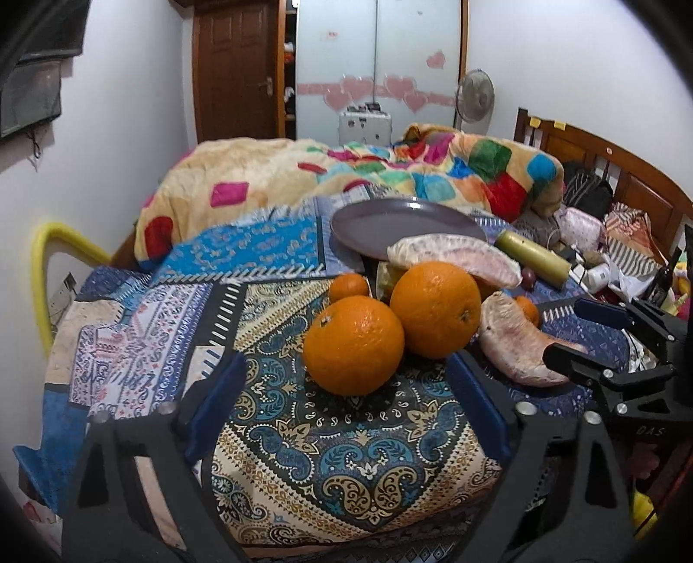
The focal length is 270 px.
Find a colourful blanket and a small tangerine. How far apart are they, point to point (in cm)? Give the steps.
Colourful blanket: pixel (347, 173), depth: about 54.8 cm
Small tangerine: pixel (349, 286), depth: about 21.2 cm
Offset across the image: about 23.5 cm
Depth offset = 54.8 - 21.2 = 33.6 cm
Distance = sqrt(offset across the image^2 + depth offset^2) = sqrt(23.5^2 + 33.6^2) = 41.0 cm
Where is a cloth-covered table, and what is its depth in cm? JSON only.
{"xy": [303, 455], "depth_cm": 12.1}
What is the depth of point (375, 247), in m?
0.292
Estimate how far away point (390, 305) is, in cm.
17.1
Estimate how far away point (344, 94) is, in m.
1.700
